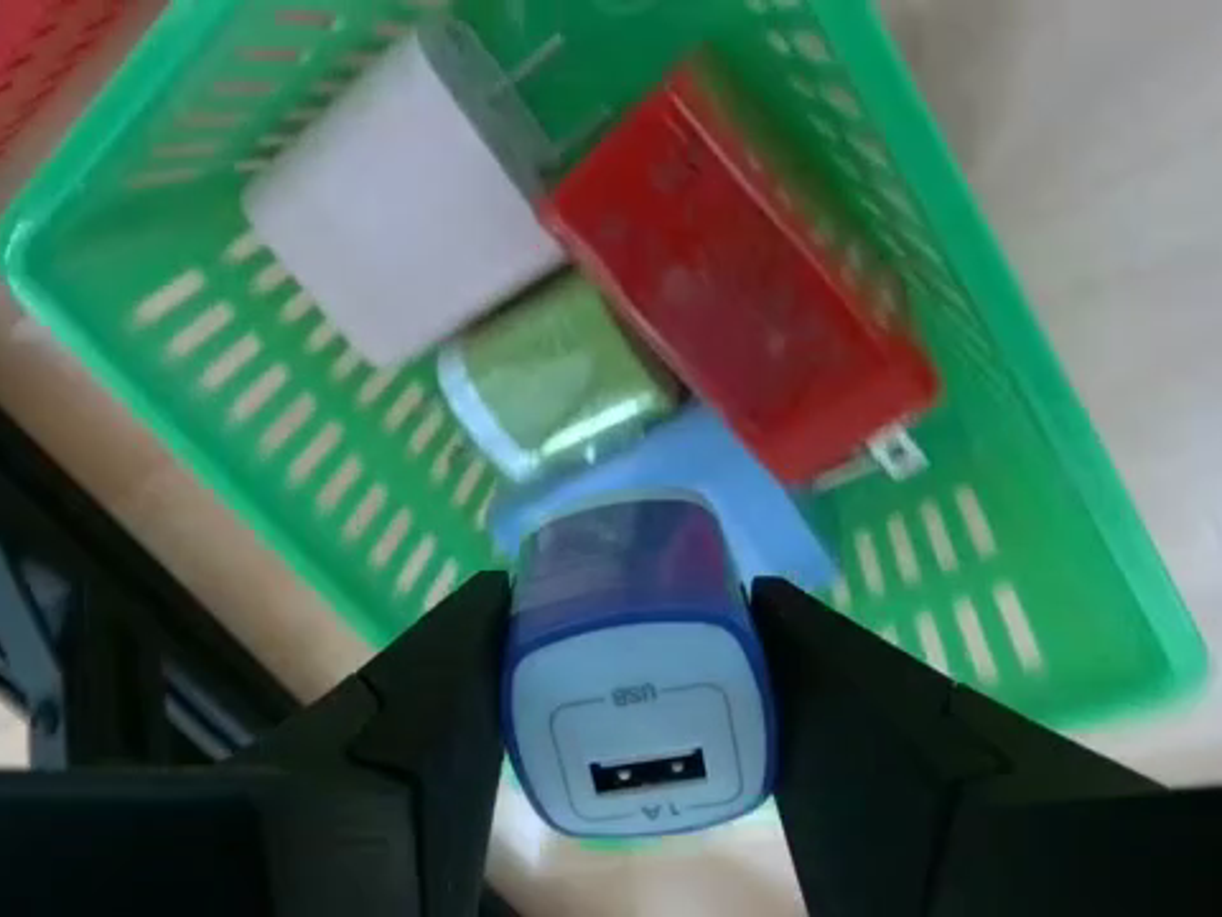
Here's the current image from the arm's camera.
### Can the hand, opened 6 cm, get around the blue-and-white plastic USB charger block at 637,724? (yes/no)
yes

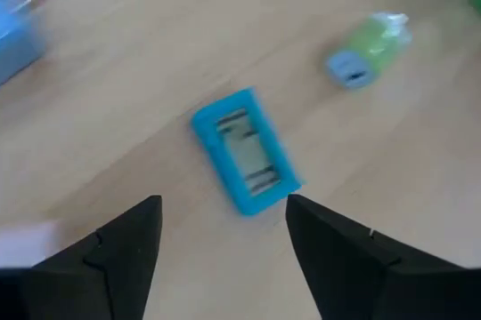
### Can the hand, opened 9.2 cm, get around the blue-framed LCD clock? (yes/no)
yes

